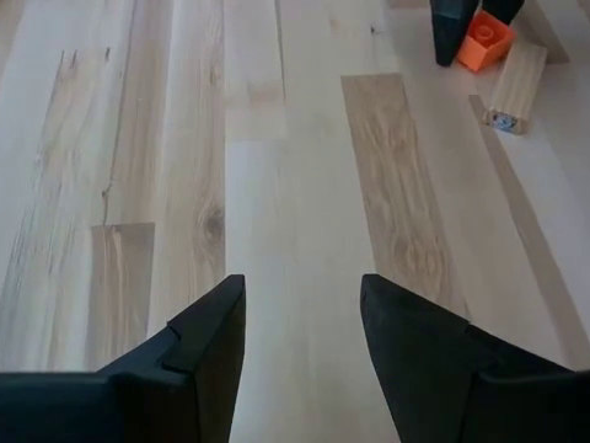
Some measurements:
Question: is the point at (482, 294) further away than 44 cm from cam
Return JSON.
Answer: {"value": false}

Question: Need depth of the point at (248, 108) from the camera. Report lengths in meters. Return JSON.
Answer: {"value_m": 0.29}

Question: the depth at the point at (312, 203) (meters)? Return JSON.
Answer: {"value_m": 0.25}

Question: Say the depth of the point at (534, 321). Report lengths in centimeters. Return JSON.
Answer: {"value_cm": 23}

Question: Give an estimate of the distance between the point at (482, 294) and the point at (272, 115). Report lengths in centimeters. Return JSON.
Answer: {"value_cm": 18}

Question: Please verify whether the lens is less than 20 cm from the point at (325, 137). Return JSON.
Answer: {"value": false}

